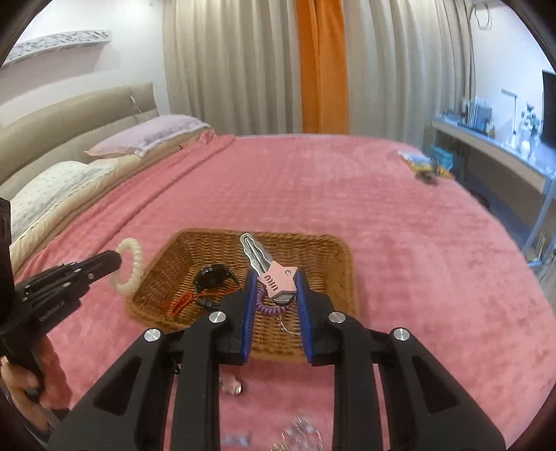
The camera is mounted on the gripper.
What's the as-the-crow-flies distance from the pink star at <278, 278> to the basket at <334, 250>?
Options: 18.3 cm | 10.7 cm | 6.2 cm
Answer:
18.3 cm
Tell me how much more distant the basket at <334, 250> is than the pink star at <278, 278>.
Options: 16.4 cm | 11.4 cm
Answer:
16.4 cm
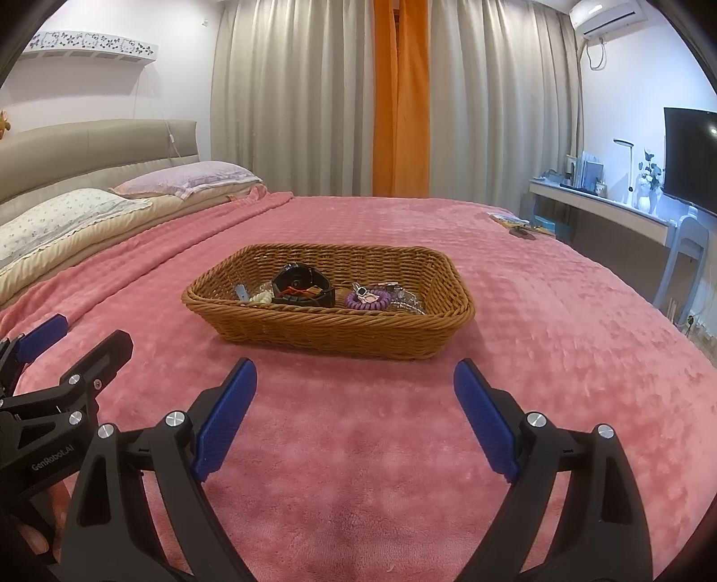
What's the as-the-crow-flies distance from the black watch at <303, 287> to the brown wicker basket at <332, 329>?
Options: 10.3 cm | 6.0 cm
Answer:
10.3 cm
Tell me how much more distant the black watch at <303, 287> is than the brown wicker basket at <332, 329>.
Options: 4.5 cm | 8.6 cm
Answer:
8.6 cm
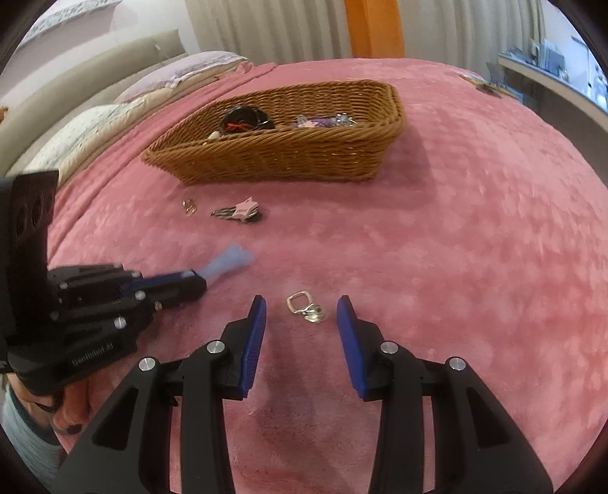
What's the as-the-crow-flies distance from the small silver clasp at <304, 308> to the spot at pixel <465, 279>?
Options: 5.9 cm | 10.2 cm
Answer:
10.2 cm
